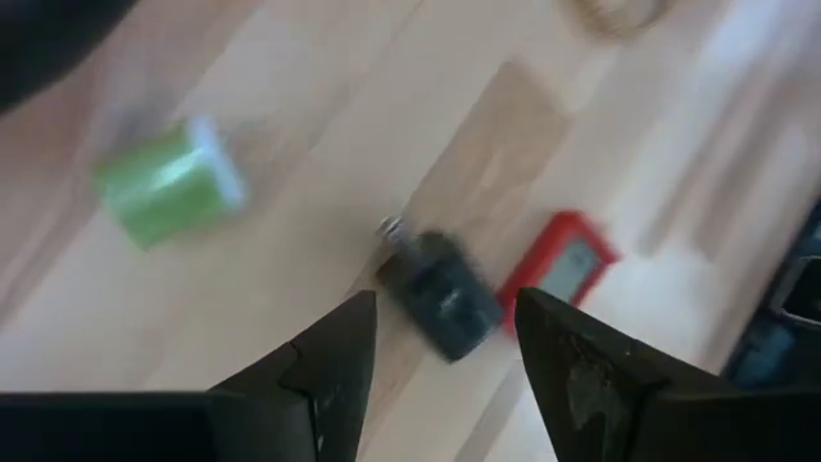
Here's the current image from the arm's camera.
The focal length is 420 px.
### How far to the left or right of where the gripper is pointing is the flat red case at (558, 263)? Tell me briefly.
Just about 5.6 centimeters to the right.

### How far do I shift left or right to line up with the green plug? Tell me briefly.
Around 7.9 centimeters to the left.

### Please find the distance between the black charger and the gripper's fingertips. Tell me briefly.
roughly 3.9 centimeters

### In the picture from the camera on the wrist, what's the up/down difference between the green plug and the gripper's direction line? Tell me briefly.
Just 2.9 centimeters up.

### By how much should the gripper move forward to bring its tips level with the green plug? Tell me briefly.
1.6 centimeters in the pointing direction.

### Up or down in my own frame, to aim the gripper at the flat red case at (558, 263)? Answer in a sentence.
Shift down.

